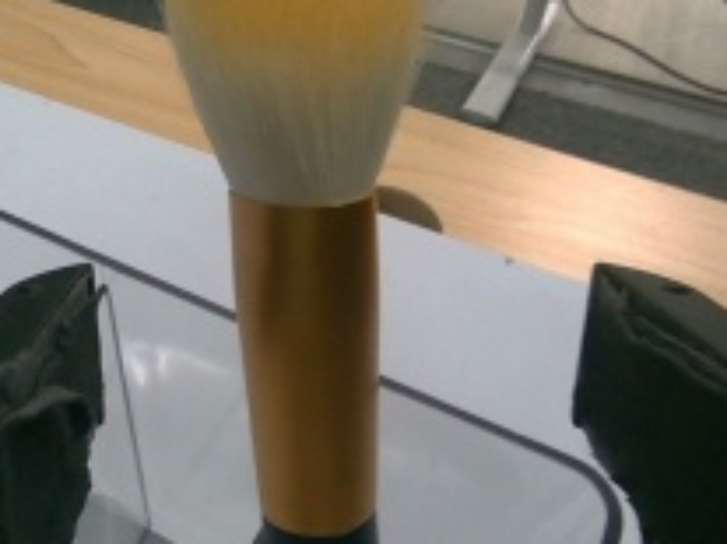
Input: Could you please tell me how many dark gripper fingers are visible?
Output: Two gripper fingers
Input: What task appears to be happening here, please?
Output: The gripper seems to be positioned around a makeup brush, either to pick it up or having just let it go.
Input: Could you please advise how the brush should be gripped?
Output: Close the fingers gently around the firm gold-coloured section and avoid squashing the soft bristles.
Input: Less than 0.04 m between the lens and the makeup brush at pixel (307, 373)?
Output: no
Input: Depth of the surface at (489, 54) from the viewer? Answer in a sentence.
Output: The surface at (489, 54) is at a depth of 1.691 m.
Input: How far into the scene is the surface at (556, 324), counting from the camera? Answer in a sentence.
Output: The z-distance from the camera to the surface at (556, 324) is 0.266 m.
